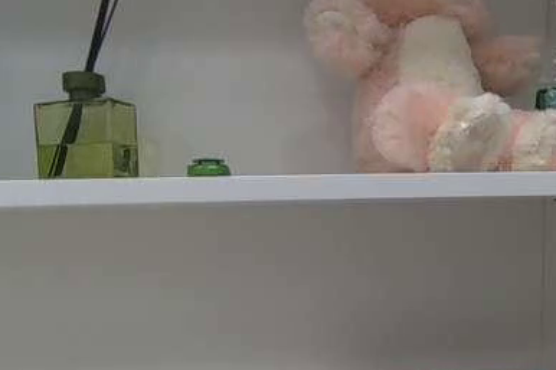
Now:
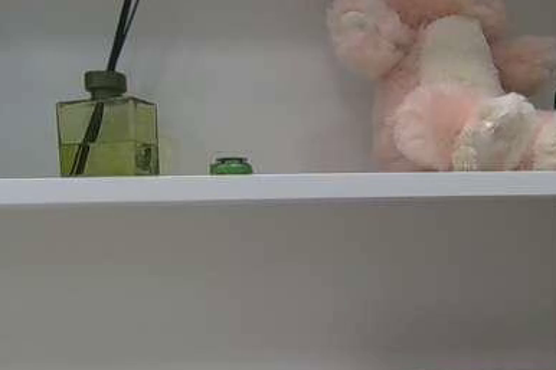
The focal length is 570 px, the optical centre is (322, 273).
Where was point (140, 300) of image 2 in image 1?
[121, 302]
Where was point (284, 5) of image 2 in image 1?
[265, 5]
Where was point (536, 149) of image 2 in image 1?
[514, 149]
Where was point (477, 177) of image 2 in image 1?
[456, 178]
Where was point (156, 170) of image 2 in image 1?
[135, 172]
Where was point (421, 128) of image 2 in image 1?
[398, 129]
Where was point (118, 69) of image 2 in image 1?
[97, 70]
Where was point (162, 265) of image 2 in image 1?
[143, 267]
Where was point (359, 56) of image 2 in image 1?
[336, 57]
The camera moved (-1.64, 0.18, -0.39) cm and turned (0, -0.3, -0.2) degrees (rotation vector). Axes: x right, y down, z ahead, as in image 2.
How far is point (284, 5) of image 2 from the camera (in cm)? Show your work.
In image 1: (265, 5)
Lens distortion: small
Without the rotation = (265, 5) rotated by (0, 0.3, 0.2) degrees = (269, 5)
Shift in x = 269 - 284 = -15 px
Pixels from centre = 269 - 322 = -53 px
Depth = (focal length * move right - pixels from centre * move ahead) / shift = (570 * (-1.64) - (-53) * (-0.39)) / (-15) = (-934.8 - 20.67) / (-15) = -955.47 / (-15) = 63.7 cm
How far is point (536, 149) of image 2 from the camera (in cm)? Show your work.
In image 1: (514, 149)
Lens distortion: small
Without the rotation = (514, 149) rotated by (0, 0.3, 0.2) degrees = (518, 149)
Shift in x = 518 - 536 = -18 px
Pixels from centre = 518 - 322 = 196 px
Depth = (focal length * move right - pixels from centre * move ahead) / shift = (570 * (-1.64) - 196 * (-0.39)) / (-18) = (-934.8 - (-76.44)) / (-18) = -858.36 / (-18) = 47.7 cm
